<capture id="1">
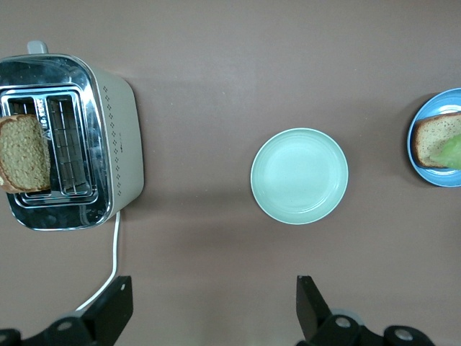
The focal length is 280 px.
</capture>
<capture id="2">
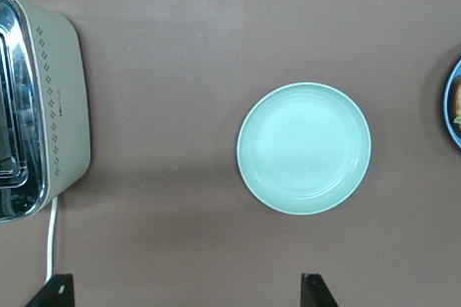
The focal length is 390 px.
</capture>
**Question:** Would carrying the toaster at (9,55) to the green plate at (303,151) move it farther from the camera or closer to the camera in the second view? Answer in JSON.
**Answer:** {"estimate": "farther"}

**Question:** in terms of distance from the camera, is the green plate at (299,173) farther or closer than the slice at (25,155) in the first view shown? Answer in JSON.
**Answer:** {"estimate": "farther"}

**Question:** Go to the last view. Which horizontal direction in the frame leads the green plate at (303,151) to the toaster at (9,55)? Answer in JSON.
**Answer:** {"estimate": "left"}

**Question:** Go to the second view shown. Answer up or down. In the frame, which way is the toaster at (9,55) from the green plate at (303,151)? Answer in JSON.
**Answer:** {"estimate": "up"}

